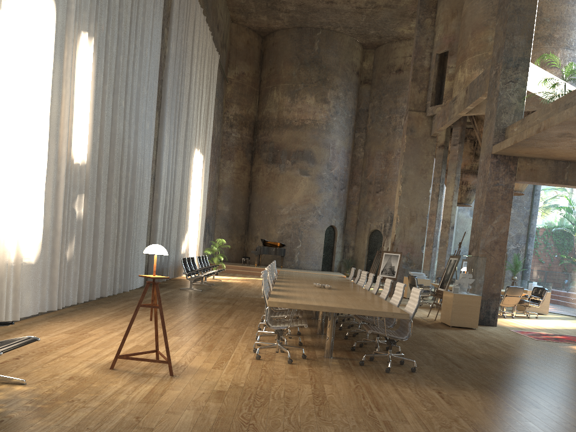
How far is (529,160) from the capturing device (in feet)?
40.0

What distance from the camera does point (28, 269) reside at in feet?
23.6

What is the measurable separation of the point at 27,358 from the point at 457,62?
15.7 meters

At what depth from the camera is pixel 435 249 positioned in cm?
2007

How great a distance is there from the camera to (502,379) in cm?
638

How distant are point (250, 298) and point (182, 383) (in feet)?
27.3

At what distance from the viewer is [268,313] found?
624cm

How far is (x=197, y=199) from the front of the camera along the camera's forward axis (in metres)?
19.6

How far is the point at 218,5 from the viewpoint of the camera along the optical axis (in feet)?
73.0

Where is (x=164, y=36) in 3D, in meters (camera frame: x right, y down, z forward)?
(-3.16, -4.53, 14.32)

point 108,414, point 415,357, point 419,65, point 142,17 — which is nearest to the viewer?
point 108,414

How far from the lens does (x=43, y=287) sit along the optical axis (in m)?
7.67

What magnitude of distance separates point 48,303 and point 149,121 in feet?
19.7

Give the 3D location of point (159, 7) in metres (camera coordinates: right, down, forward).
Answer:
(-2.99, -4.79, 13.12)

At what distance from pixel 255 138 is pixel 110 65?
17706 millimetres

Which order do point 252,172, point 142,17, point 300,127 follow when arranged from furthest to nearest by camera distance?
point 252,172 → point 300,127 → point 142,17

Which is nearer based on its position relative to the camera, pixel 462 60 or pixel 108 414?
pixel 108 414

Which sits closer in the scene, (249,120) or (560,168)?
(560,168)

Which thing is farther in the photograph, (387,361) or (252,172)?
(252,172)

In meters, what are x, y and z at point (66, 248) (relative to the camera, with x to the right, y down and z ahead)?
(-3.51, 0.51, 8.37)

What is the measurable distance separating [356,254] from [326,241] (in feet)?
6.25

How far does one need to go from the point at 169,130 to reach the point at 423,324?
8.48m

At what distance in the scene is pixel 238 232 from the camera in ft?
87.4
